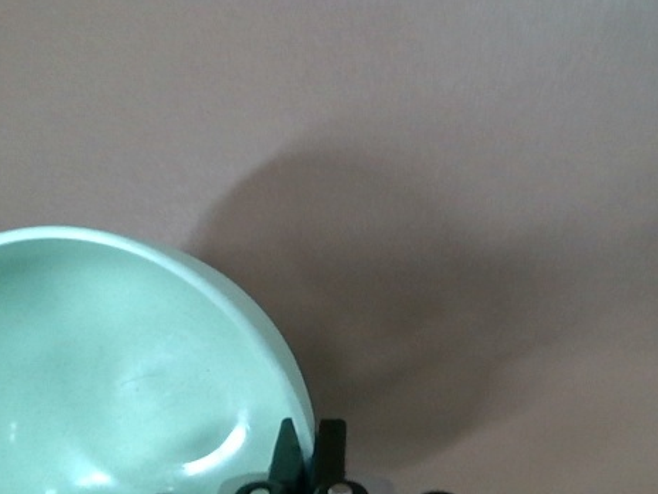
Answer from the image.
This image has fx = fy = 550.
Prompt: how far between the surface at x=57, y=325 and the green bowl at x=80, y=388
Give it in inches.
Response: about 1.0 inches

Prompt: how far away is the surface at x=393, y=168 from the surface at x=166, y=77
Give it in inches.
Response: about 3.9 inches

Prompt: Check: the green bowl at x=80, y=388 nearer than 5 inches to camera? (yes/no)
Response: no

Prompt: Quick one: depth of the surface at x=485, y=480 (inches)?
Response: about 8.7 inches

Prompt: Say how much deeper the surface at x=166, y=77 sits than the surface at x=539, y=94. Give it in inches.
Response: about 1.3 inches

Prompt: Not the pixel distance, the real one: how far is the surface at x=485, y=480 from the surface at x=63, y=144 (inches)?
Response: about 8.9 inches

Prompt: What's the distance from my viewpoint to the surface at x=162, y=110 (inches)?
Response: about 8.8 inches

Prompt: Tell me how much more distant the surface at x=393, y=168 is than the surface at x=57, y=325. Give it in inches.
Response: about 1.1 inches

